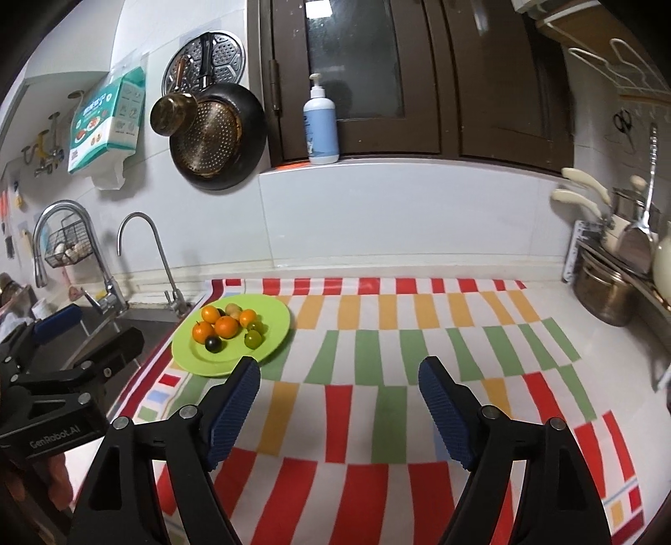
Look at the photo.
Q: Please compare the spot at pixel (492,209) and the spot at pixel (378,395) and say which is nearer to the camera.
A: spot at pixel (378,395)
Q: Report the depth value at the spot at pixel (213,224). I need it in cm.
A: 51
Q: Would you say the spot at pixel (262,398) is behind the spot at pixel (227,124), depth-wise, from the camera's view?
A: No
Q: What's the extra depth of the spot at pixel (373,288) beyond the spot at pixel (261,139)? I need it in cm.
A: 11
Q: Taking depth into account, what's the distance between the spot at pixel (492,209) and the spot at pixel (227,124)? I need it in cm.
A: 53
